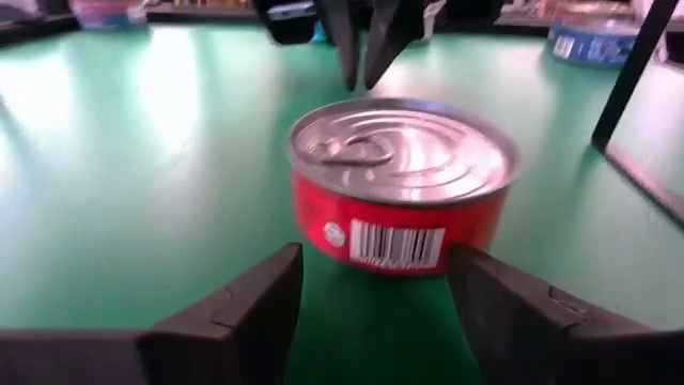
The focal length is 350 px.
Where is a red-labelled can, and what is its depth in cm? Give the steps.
Location: (401, 183)
Opposite edges: (292, 169), (503, 204)
Span in the image = sqrt((503 - 292)^2 + (204 - 169)^2) = 214 px
Physical span: about 6.7 cm
Depth = focal length * physical span / span in the image = 350 * 6.7 / 214 = 11.0 cm
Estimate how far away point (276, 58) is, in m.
0.37
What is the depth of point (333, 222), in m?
0.10
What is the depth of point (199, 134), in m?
0.21
